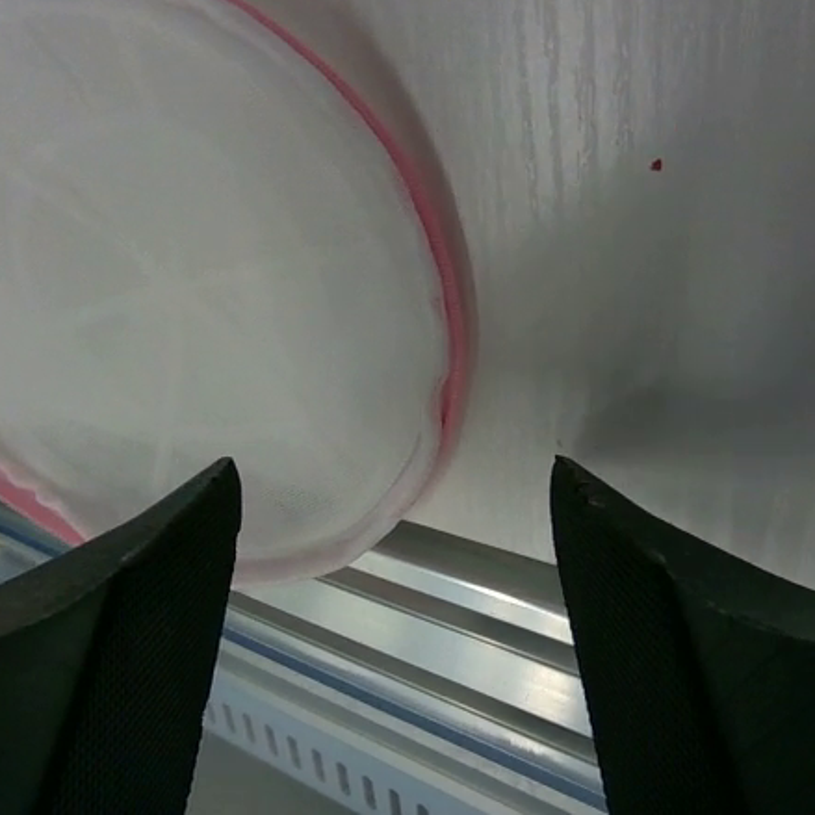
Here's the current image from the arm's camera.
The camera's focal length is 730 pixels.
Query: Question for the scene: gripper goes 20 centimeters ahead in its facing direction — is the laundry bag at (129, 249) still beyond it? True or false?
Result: false
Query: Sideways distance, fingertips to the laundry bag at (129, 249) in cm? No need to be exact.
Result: 7 to the left
